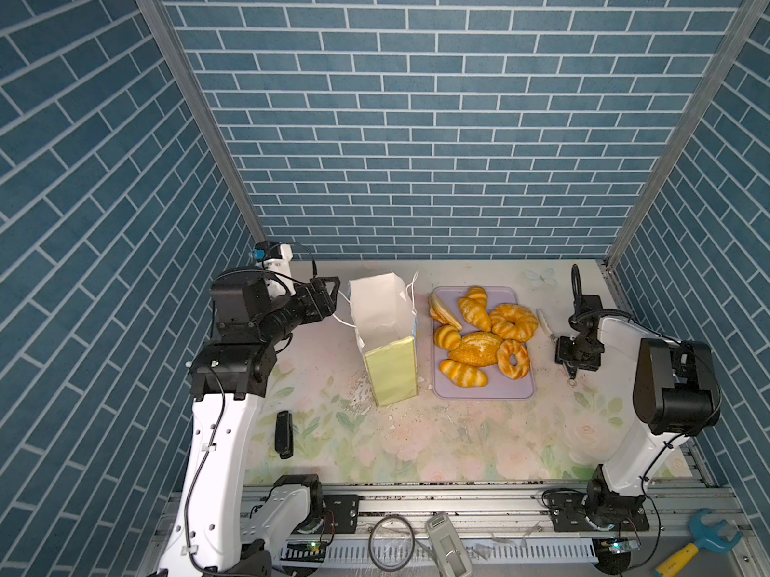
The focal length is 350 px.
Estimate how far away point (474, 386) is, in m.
0.921
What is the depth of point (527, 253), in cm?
127.5
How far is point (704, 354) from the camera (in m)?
0.526
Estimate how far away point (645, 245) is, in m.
1.102
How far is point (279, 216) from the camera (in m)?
1.143
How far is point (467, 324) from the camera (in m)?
1.064
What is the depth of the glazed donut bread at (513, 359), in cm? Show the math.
Edges: (504, 341), (522, 377)
Actual size ≈ 10.6 cm
Apparent size = sqrt((522 - 504)^2 + (377 - 341)^2) = 40 px
Depth = focal length * actual size / apparent size = 350 * 10.6 / 40 = 92.8 cm
